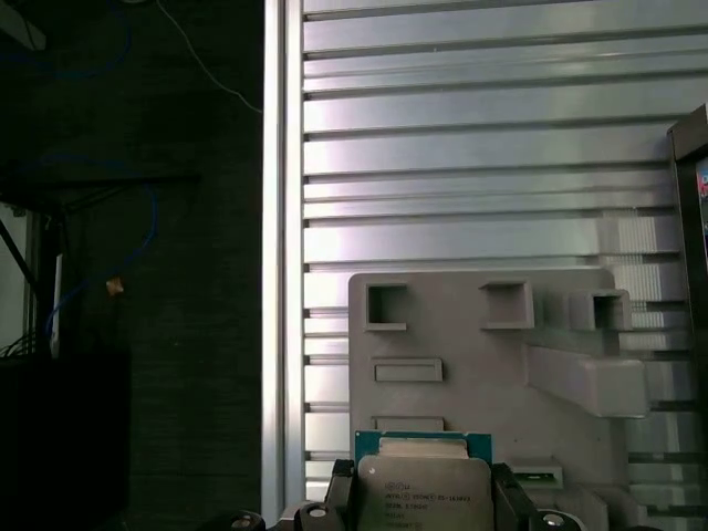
How long would a straight line from pixel (587, 498) to pixel (531, 27) be? I need it in m. Answer: 0.400
Tell me the distance from the viewpoint to the cpu. I need it in m. Answer: 0.138
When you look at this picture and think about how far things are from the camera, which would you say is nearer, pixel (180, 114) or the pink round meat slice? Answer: Can't see any pink round meat slice.
does the camera sit more than 0.6 meters from pixel (240, 274) Answer: Yes.
